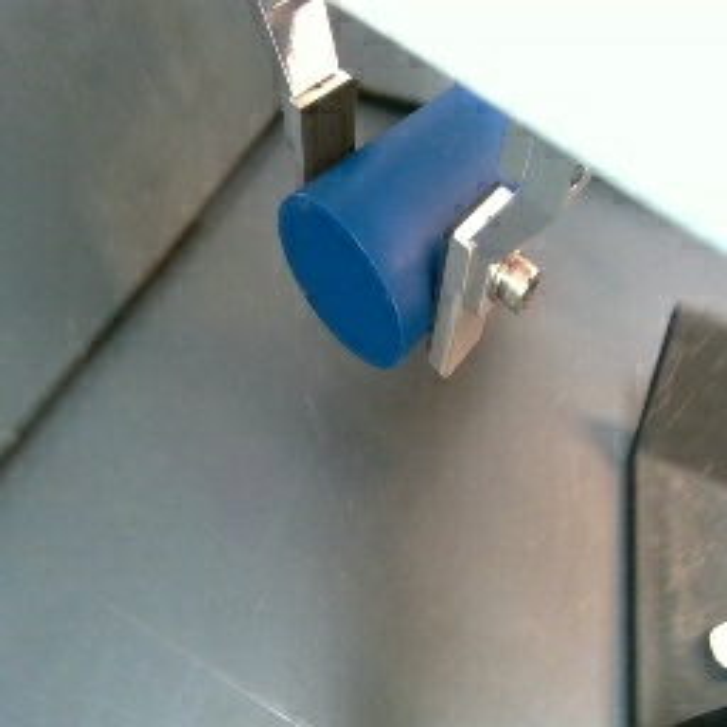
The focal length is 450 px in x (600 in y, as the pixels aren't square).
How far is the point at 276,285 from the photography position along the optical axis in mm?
207

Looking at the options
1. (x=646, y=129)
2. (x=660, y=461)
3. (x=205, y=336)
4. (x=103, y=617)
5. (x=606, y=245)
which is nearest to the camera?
(x=646, y=129)

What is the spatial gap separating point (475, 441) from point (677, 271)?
0.134 meters

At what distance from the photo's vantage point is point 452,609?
137 mm

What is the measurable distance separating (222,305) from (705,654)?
0.194 m

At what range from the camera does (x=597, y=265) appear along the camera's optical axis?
8.52 inches

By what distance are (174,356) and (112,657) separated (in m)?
0.087

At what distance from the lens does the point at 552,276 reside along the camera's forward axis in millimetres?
212

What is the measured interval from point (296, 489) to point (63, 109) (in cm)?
15.2

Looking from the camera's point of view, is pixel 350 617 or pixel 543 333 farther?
pixel 543 333

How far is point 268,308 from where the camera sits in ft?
0.653

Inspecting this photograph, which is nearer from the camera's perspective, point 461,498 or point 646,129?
point 646,129

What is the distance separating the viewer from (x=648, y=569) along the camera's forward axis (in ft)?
0.448

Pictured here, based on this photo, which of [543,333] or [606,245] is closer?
[543,333]

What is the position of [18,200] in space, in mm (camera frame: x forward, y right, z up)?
(166, -127, 47)

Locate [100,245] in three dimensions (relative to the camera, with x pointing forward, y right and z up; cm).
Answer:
(18.6, -10.7, 3.8)

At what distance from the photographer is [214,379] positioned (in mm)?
180

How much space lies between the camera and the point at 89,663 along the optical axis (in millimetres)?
129

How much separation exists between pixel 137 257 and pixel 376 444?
0.404ft

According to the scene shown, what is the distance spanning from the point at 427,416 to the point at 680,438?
0.087 m

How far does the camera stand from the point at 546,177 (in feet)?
0.319

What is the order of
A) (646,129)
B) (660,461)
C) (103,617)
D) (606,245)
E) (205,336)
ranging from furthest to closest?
(606,245) → (205,336) → (660,461) → (103,617) → (646,129)

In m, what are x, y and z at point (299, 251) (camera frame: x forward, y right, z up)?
(0.152, -0.019, 0.030)
